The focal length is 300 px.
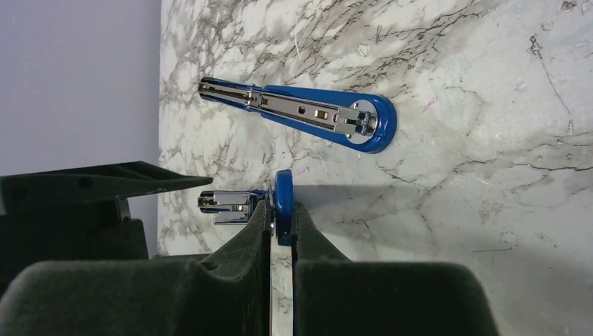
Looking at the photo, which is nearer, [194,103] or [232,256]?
[232,256]

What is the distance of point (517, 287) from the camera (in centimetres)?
13.1

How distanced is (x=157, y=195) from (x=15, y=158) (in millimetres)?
264

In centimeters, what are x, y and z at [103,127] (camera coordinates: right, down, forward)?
(-43.1, -9.5, 66.7)

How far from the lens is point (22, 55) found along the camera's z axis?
58.8cm

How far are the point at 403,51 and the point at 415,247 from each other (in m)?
0.114

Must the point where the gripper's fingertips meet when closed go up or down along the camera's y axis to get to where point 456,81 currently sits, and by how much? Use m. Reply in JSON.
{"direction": "up", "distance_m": 0.064}

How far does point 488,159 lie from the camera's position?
142 mm

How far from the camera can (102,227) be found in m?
0.225

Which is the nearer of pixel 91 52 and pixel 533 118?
pixel 533 118

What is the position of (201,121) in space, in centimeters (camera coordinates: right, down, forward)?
(-14.8, -7.4, 46.2)

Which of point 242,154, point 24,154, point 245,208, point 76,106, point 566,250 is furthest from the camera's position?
point 76,106

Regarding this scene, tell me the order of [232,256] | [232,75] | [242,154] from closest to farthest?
[232,256] < [242,154] < [232,75]

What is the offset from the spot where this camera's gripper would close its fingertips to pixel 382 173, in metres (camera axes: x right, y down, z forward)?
(0.058, -0.016, 0.041)

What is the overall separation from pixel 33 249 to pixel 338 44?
0.243 metres

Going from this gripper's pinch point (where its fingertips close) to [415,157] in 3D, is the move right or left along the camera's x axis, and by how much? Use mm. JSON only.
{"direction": "right", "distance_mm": 72}

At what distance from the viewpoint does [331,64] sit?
0.228m

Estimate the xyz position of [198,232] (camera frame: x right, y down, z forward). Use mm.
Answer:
(-153, 96, 466)

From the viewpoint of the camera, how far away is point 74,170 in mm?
208

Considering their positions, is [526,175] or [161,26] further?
[161,26]

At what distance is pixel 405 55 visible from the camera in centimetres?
17.7

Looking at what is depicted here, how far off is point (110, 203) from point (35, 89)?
1.845 feet

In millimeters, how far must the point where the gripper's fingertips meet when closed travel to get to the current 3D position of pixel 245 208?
96

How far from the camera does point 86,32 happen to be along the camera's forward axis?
649mm

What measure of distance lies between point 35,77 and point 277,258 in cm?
76.2

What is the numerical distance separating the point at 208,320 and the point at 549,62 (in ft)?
0.513

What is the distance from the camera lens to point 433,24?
16.4 cm
